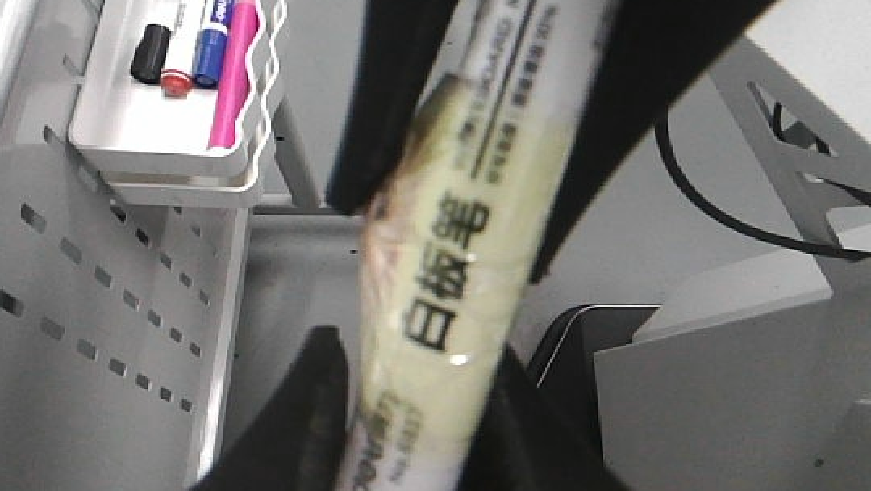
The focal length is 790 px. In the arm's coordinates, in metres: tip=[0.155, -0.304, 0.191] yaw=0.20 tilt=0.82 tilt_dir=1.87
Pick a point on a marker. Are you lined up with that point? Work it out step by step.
Marker: at (218, 10)
Going straight down, the gripper lands at: (404, 389)
Error right in the picture ~ -0.122 m
Error up in the picture ~ 0.242 m
Picture right, in the arm's axes = (cos(yaw), sin(yaw)) = (cos(0.20), sin(0.20)) = (0.980, 0.199)
Picture up, in the arm's axes = (-sin(yaw), cos(yaw)) = (-0.199, 0.980)
Move = error right * picture right + error up * picture up = -0.122 * (0.980, 0.199) + 0.242 * (-0.199, 0.980) = (-0.168, 0.213) m
Goal = tip + move = (0.155, -0.304) + (-0.168, 0.213) = (-0.013, -0.091) m
Length of the move = sqrt((-0.168)**2 + 0.213**2) = 0.271 m
Lined up (within 0.02 m)? 0.271 >= 0.02, so no
